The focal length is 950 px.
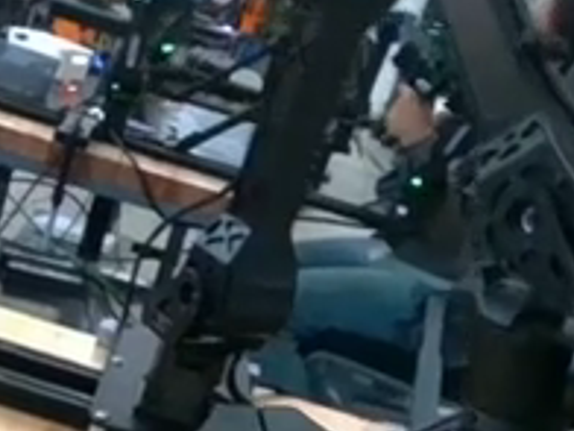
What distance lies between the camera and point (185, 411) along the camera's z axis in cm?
69.6

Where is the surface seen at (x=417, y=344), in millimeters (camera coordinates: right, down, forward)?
(249, 256, 1897)

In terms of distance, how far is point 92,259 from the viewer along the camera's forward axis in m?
2.839

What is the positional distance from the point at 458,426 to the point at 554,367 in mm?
64

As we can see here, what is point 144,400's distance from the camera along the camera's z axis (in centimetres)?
69.5

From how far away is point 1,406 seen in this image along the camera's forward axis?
68.1 cm

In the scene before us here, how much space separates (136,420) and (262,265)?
5.97 inches

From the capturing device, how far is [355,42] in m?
0.650

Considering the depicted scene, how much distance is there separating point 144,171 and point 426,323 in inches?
24.43

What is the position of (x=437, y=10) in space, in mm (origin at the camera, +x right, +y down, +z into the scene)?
(84, -117, 569)

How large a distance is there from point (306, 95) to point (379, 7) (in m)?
0.074

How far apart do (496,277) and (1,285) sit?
92.39 inches

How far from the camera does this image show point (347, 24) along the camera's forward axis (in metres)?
0.643

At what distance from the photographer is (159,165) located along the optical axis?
1.728m

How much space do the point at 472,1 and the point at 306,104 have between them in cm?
14.1

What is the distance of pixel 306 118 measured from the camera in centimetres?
65.6

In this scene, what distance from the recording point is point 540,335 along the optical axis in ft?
1.578

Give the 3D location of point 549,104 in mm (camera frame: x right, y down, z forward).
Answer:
(134, -57, 520)
